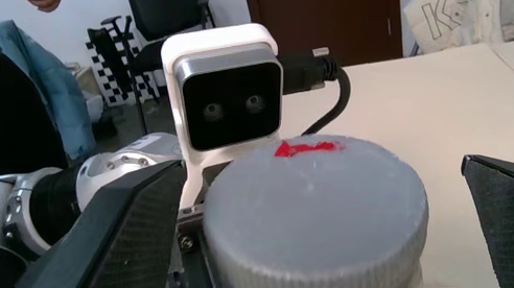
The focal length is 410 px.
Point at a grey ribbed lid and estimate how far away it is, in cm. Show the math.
Position in the image: (318, 230)
Opposite edges: (204, 222), (426, 222)
Apparent size = 426 - 204 = 222 px
Real size ≈ 4.8 cm
Depth = focal length * real size / apparent size = 410 * 4.8 / 222 = 8.9 cm
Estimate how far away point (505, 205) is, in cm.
8.5
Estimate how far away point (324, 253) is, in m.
0.08
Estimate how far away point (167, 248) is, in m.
0.09
